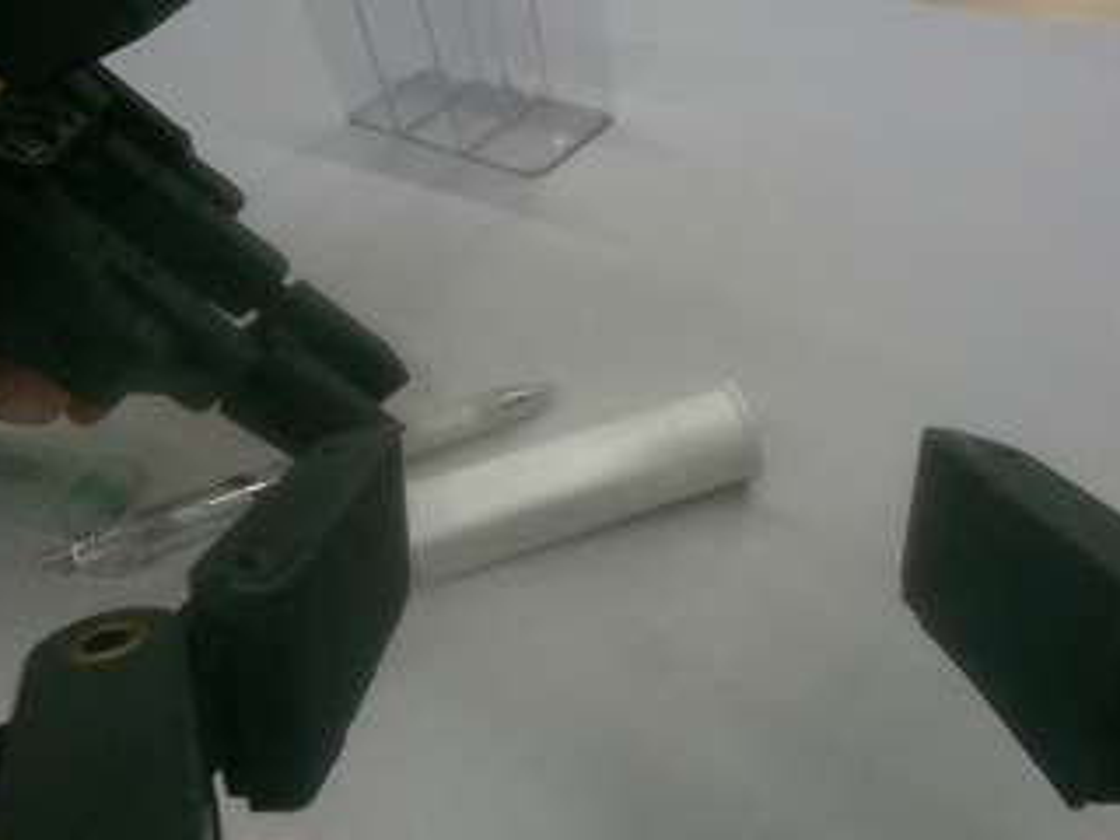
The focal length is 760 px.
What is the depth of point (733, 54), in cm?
36.9
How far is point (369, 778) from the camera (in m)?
0.164
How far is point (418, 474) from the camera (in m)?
0.220
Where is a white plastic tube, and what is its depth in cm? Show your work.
Pixel: (558, 488)
Opposite edges: (564, 438), (592, 525)
Apparent size = sqrt((592 - 564)^2 + (525 - 438)^2) = 91 px
Physical size ≈ 2.3 cm
Depth = focal length * physical size / apparent size = 760 * 2.3 / 91 = 19.2 cm
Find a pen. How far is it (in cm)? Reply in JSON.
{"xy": [187, 519], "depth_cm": 21.6}
